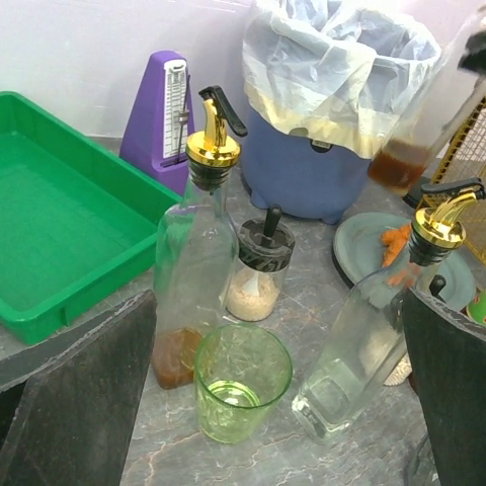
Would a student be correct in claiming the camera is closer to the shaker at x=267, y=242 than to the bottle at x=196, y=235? No
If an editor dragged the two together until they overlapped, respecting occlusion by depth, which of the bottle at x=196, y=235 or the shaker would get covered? The shaker
